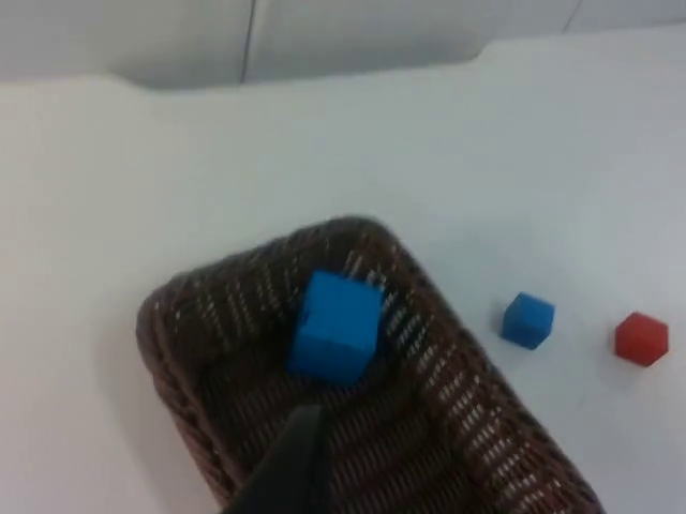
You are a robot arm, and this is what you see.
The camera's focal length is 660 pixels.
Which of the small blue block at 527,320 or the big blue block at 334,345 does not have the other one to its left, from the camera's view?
The big blue block

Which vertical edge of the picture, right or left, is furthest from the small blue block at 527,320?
Left

